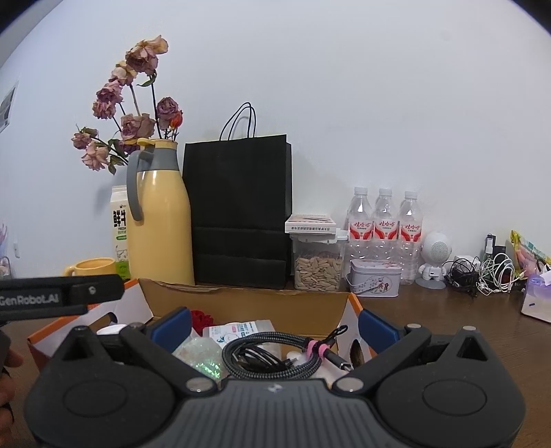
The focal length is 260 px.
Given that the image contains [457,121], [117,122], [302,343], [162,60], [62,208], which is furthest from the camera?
[62,208]

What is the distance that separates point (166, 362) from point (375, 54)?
0.772 meters

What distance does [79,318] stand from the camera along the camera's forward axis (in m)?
0.226

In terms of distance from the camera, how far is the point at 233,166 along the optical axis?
1.749ft

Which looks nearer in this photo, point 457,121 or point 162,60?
point 457,121

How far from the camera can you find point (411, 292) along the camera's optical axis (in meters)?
0.518

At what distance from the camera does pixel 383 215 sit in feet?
1.875

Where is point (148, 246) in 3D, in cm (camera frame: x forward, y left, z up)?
(43.2, 23.6, 0.3)

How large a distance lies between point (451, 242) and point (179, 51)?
3.226 feet

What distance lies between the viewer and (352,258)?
22.48 inches

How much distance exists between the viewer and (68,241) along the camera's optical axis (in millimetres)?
802

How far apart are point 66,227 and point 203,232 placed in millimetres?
733

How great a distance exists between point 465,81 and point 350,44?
1.167 feet

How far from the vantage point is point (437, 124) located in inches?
20.41

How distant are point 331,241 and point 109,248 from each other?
2.437ft

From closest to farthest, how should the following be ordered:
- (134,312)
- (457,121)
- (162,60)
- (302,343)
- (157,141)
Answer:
(302,343) → (134,312) → (157,141) → (457,121) → (162,60)

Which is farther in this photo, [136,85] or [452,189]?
[136,85]

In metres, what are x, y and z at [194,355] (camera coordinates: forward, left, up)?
(0.198, 0.069, -0.091)

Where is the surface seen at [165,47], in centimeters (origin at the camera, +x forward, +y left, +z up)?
(35.3, 21.8, 39.7)

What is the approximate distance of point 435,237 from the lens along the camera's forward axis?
1.731 feet

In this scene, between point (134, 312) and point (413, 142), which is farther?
point (413, 142)

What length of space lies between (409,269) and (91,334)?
615 mm

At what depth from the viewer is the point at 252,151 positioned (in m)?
0.515
